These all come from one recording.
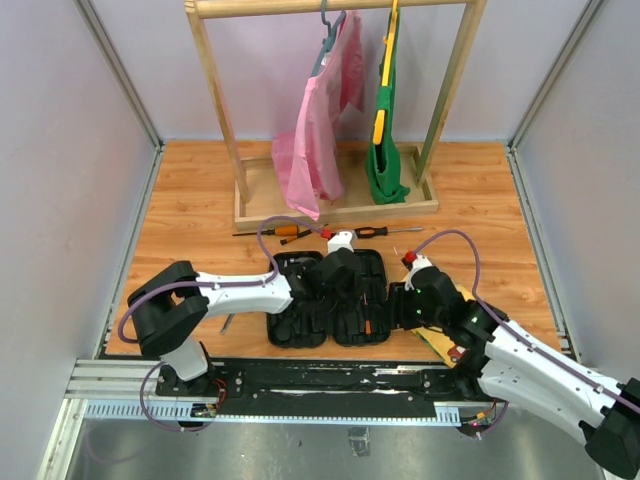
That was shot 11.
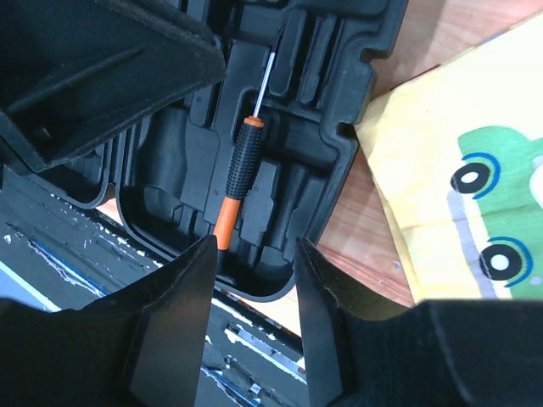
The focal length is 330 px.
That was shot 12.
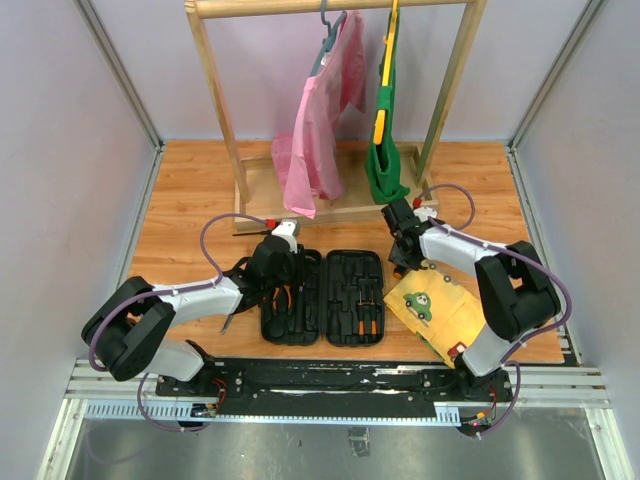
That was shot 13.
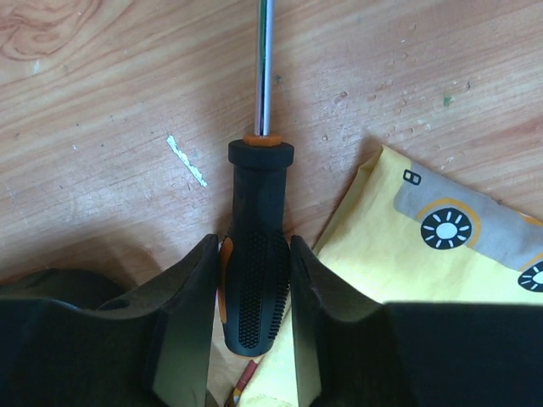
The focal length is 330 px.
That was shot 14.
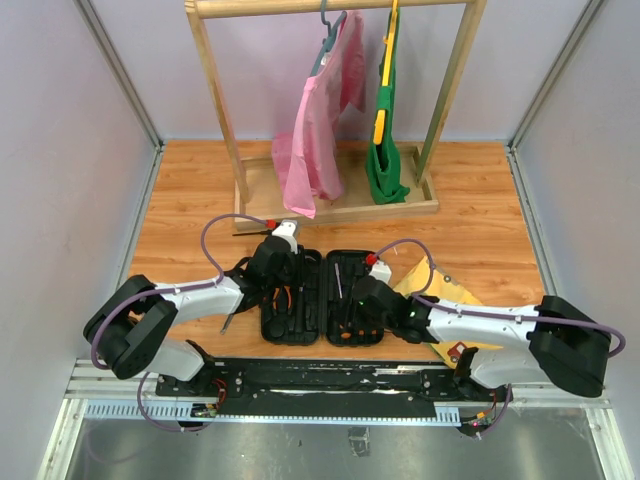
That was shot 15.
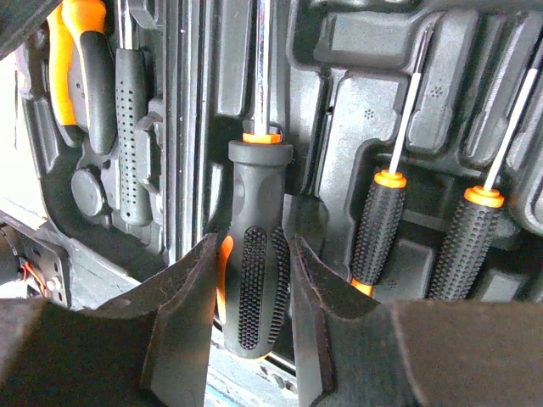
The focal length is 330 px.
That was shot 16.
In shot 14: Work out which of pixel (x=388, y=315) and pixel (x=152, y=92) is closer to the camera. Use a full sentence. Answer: Comparing pixel (x=388, y=315) and pixel (x=152, y=92), the smaller distance from the camera belongs to pixel (x=388, y=315).
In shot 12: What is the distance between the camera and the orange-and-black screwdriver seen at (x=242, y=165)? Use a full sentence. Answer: The estimated depth of the orange-and-black screwdriver seen at (x=242, y=165) from the camera is 18.4 cm.
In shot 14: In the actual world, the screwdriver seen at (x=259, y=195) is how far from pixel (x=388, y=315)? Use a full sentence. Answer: The screwdriver seen at (x=259, y=195) and pixel (x=388, y=315) sit about 8.9 cm from each other.
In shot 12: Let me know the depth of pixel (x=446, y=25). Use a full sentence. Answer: Relative to the camera, pixel (x=446, y=25) sits at a depth of 15.6 cm.
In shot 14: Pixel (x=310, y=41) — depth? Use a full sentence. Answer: The depth at pixel (x=310, y=41) is 12.2 cm.
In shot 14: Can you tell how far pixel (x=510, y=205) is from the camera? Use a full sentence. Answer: The distance from the camera to pixel (x=510, y=205) is 14.5 cm.
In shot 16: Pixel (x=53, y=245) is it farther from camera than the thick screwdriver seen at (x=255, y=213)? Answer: yep
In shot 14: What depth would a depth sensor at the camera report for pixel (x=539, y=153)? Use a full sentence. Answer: The camera sees pixel (x=539, y=153) at a depth of 13.6 cm.
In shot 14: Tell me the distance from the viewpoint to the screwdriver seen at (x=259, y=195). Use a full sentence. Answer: The camera is separated from the screwdriver seen at (x=259, y=195) by 12.0 cm.
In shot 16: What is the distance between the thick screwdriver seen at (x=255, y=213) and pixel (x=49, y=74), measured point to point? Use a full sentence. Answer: The real-world distance between the thick screwdriver seen at (x=255, y=213) and pixel (x=49, y=74) is approximately 17.5 cm.
